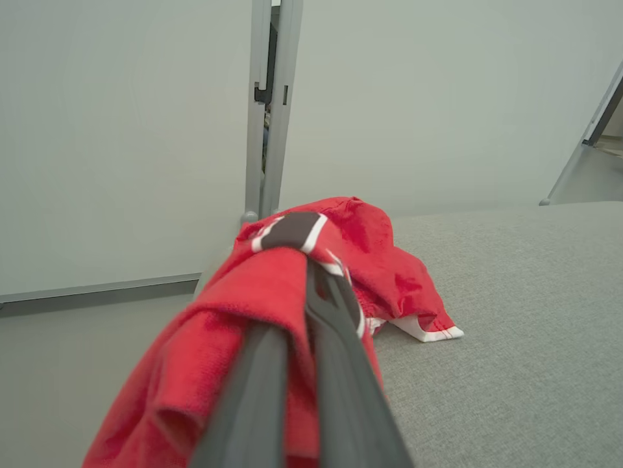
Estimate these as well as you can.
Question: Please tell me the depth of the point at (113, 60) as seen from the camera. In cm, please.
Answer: 43.7 centimetres

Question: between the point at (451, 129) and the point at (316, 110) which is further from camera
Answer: the point at (451, 129)

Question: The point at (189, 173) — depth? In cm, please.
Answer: 57.4 centimetres

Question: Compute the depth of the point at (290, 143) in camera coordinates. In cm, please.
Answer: 61.8 centimetres

